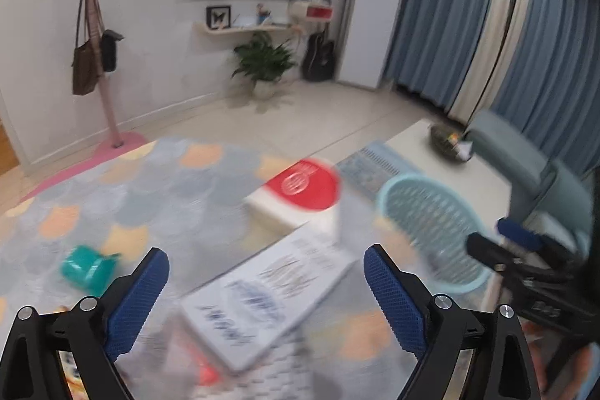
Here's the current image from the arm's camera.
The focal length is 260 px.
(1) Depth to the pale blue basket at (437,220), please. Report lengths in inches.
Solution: Estimated at 19.0 in.
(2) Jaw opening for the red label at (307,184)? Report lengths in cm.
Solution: About 6.1 cm, judging by the image.
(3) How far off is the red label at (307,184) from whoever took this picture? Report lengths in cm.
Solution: It's about 24.7 cm away.
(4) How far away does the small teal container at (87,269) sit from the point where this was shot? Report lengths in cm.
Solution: It's 16.8 cm away.
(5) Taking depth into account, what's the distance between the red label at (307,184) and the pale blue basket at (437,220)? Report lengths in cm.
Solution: Around 42.8 cm.
